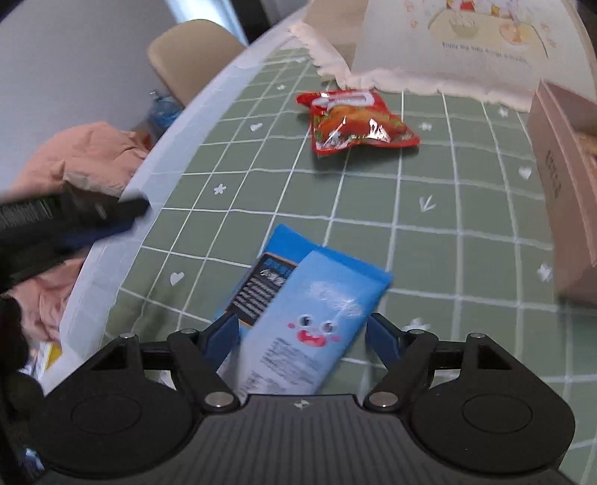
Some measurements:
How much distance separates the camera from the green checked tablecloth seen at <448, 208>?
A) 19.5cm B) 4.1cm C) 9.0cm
A) 19.5cm
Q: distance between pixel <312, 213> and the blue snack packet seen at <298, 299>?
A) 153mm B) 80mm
B) 80mm
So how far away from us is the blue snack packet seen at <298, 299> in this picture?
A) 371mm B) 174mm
B) 174mm
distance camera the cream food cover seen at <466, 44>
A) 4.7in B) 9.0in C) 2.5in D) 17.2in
B) 9.0in
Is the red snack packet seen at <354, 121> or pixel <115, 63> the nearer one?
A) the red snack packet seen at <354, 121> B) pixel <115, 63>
A) the red snack packet seen at <354, 121>
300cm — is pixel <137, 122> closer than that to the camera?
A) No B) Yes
B) Yes
